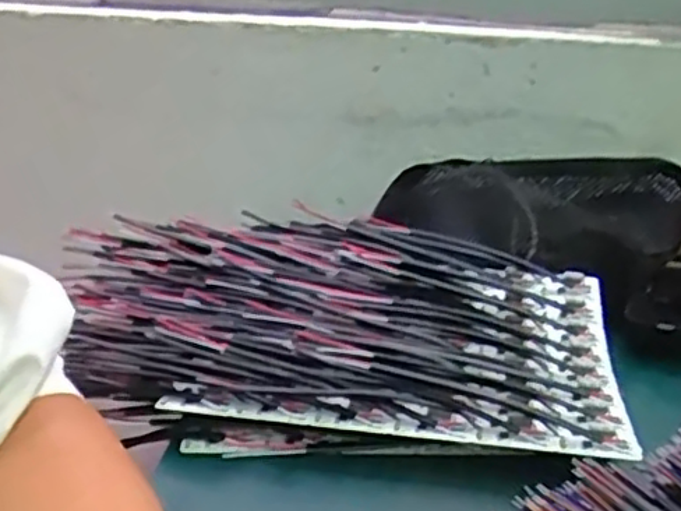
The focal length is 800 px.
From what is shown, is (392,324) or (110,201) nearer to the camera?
(392,324)

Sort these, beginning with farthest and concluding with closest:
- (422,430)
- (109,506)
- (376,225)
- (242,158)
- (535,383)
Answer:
(242,158) → (376,225) → (535,383) → (422,430) → (109,506)

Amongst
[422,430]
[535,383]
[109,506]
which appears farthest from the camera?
[535,383]

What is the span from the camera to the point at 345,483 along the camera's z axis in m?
0.384

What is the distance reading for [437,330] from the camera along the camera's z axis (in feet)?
1.591

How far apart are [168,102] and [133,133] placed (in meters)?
0.042

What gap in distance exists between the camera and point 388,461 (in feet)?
1.331

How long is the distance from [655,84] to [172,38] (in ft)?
1.338

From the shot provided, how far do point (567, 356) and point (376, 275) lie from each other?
0.466 ft

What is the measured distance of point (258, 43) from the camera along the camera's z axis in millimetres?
701

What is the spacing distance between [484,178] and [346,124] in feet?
0.448

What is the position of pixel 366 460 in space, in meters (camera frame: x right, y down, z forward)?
(0.013, 0.105, 0.405)

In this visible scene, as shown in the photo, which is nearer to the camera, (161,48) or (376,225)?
(376,225)

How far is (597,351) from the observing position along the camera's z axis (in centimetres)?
48.6

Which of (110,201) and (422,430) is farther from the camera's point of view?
(110,201)

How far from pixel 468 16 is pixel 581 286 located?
30.4cm

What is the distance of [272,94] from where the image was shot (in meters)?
0.699

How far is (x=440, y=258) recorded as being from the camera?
55.7 cm

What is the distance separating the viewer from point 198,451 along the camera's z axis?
0.407 metres

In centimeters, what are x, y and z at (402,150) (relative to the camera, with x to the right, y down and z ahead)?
(5.6, -9.4, 71.9)

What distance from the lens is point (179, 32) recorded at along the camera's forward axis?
0.705m

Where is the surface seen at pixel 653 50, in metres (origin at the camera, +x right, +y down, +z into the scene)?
(0.248, -0.161, 0.634)

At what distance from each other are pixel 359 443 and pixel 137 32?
0.455m
